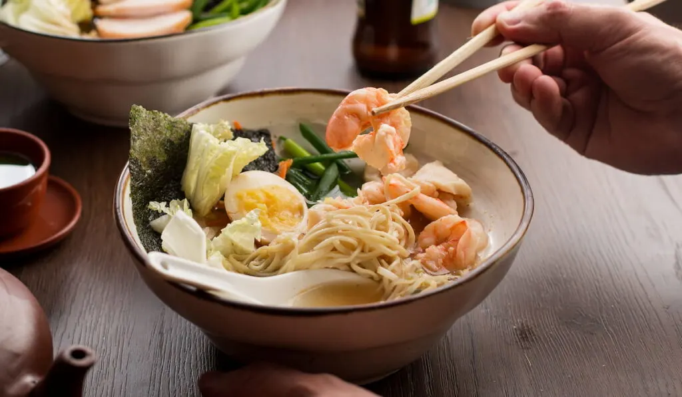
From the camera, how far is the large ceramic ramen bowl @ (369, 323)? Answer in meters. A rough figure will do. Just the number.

0.49

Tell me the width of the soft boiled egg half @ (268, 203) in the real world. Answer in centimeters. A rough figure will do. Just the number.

4

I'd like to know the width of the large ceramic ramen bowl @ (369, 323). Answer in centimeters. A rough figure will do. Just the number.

19

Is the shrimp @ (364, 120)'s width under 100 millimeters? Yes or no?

yes

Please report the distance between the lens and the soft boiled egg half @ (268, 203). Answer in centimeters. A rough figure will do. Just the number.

62

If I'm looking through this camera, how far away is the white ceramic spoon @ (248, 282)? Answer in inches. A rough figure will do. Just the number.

21

